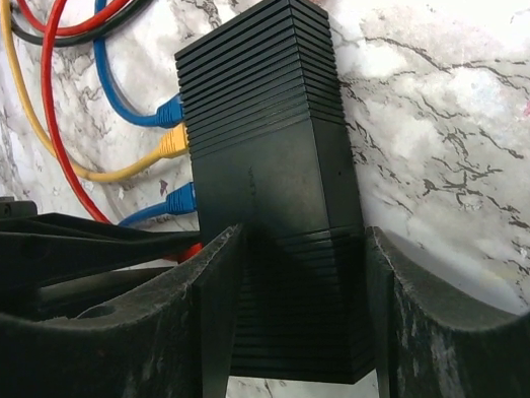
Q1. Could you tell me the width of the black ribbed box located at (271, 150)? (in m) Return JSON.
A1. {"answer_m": 0.070}

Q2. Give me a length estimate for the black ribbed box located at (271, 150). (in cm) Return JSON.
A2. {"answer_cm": 14.1}

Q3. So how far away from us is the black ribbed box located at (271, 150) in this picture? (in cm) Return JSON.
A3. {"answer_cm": 15.1}

